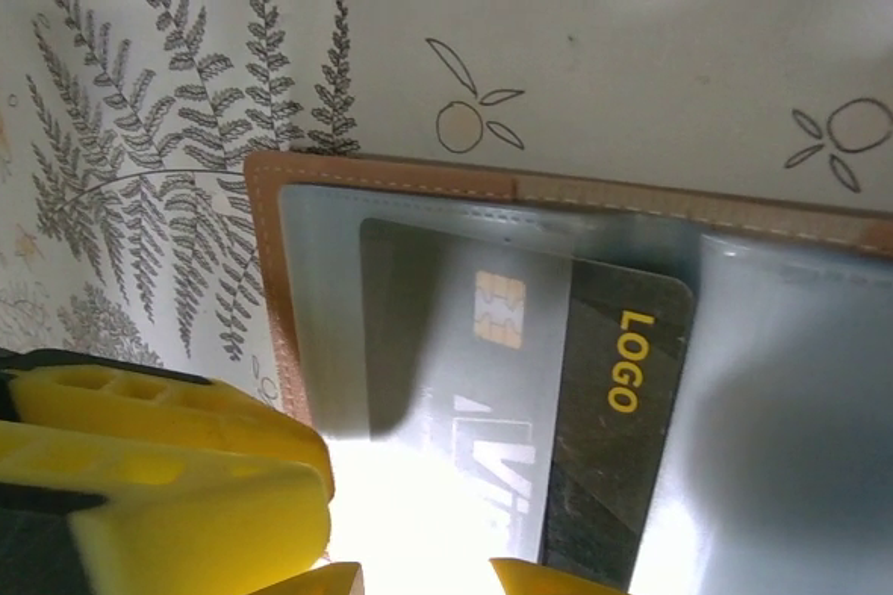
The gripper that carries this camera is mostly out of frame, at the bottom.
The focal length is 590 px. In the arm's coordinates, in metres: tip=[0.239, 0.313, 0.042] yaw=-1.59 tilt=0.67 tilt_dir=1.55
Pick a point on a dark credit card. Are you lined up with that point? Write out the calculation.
Dark credit card: pixel (631, 317)
Going straight down, the gripper lands at: (508, 506)
Error right in the image ≈ 0.017 m
Error up in the image ≈ 0.041 m
Image right, in the arm's axes = (cos(yaw), sin(yaw)) = (cos(-1.59), sin(-1.59)) = (-0.019, -1.000)
Image up, in the arm's axes = (-sin(yaw), cos(yaw)) = (1.000, -0.019)
Move = error right * image right + error up * image up = 0.017 * (-0.019, -1.000) + 0.041 * (1.000, -0.019) = (0.041, -0.018) m
Target = tip + move = (0.239, 0.313) + (0.041, -0.018) = (0.280, 0.295) m
Distance to move = sqrt(0.041^2 + (-0.018)^2) = 0.045 m
Lined up (within 0.02 m)? 0.045 >= 0.02, so no
